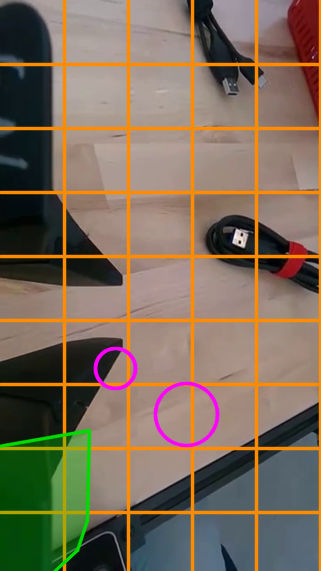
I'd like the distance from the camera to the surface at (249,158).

Around 25.1 centimeters.

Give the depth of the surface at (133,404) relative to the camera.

Around 19.3 centimeters.

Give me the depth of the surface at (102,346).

Around 9.2 centimeters.

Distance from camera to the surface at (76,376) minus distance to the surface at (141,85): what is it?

Around -14.3 centimeters.

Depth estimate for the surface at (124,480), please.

Around 18.7 centimeters.

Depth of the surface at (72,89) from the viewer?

Around 19.3 centimeters.

